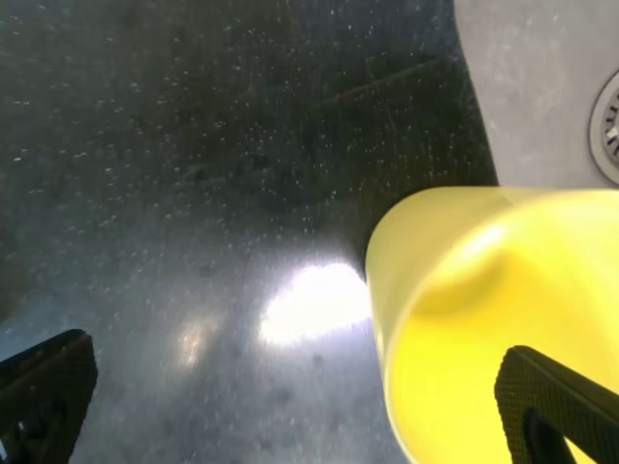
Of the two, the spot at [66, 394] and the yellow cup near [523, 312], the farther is the yellow cup near [523, 312].
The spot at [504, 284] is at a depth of 15.8 centimetres.
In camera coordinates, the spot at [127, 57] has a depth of 14.8 centimetres.
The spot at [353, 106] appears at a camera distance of 15.9 centimetres.
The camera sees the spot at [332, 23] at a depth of 15.2 centimetres.
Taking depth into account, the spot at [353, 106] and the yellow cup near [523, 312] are 9.2 centimetres apart.
